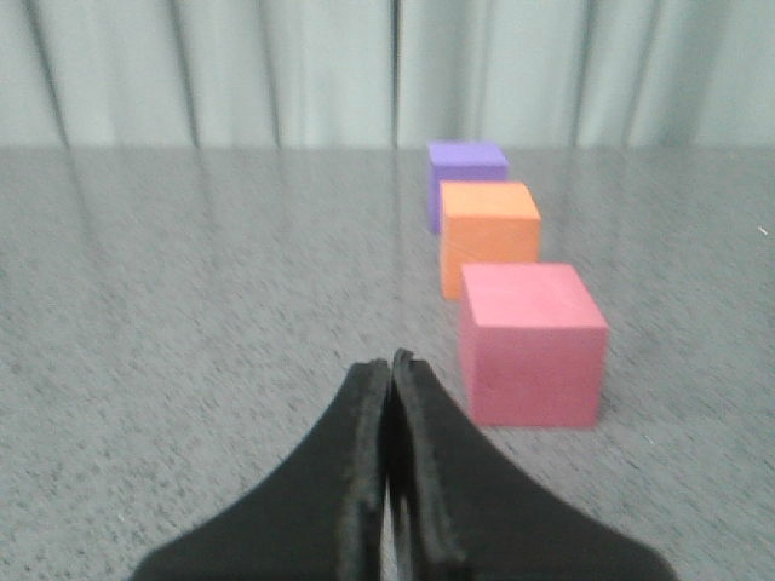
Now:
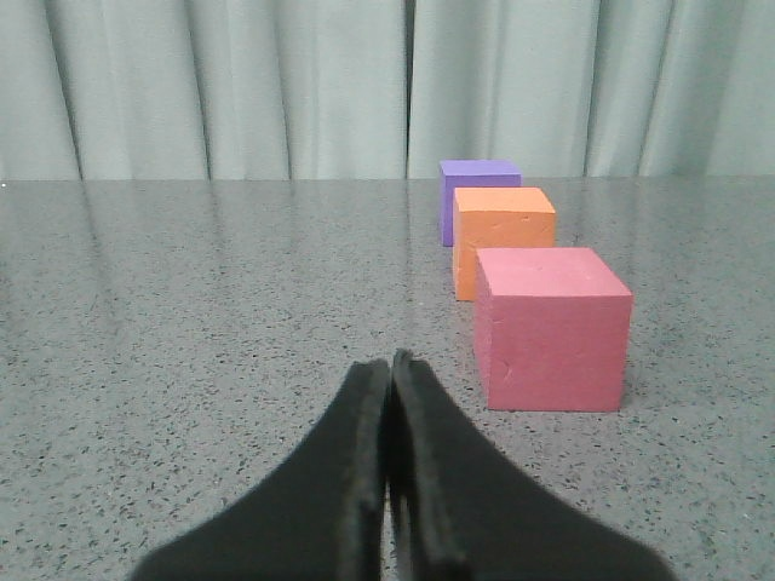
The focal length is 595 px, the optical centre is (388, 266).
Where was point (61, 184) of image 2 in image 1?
[46, 153]
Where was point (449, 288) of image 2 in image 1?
[437, 286]
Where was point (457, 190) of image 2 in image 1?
[443, 185]
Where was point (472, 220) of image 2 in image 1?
[458, 223]
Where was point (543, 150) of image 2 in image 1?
[533, 121]
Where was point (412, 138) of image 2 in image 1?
[401, 107]
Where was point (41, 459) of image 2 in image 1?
[54, 480]
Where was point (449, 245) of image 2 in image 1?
[437, 233]
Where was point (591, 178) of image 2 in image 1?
[580, 149]
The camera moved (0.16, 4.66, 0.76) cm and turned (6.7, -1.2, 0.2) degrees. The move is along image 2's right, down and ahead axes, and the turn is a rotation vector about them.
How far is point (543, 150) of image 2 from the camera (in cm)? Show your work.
Same point in image 1: (533, 121)
Lens distortion: small
Without the rotation = (533, 121) rotated by (-6.7, 1.2, -0.2) degrees = (543, 192)
Disparity in y = 192 - 150 = 42 px
Pixels from centre = 192 - 266 = -74 px
Depth = (focal length * move down - pixels from centre * move ahead) / disparity = (595 * 4.66 - (-74) * 0.76) / 42 = (2772.7 - (-56.24)) / 42 = 2828.94 / 42 = 67.4 cm
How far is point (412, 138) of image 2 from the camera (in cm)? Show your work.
Same point in image 1: (401, 107)
Lens distortion: small
Without the rotation = (401, 107) rotated by (-6.7, 1.2, -0.2) degrees = (413, 179)
Disparity in y = 179 - 138 = 41 px
Pixels from centre = 179 - 266 = -87 px
Depth = (focal length * move down - pixels from centre * move ahead) / disparity = (595 * 4.66 - (-87) * 0.76) / 41 = (2772.7 - (-66.12)) / 41 = 2838.82 / 41 = 69.2 cm
